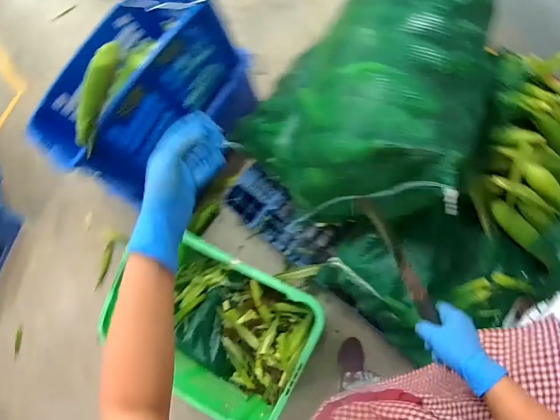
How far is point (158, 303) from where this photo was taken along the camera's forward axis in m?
0.346

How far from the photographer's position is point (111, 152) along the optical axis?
3.120 feet

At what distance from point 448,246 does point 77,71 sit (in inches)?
53.46

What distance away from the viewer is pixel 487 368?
35.4 cm

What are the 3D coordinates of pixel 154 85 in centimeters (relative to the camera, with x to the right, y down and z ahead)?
(-37.3, -37.2, 98.2)

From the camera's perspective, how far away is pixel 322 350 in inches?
50.12

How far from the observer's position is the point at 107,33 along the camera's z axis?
1.138m

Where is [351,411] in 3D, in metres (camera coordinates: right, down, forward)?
(0.110, 0.325, 0.515)

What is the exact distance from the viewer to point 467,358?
1.230 ft

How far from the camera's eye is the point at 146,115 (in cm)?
100.8

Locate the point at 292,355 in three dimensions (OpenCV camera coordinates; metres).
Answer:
(0.036, 0.479, 1.132)

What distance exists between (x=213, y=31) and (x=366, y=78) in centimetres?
63.7

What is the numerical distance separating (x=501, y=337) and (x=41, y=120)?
1.467 metres

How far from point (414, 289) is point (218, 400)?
2.743ft

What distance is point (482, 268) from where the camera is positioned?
0.841m

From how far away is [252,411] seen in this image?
3.431ft
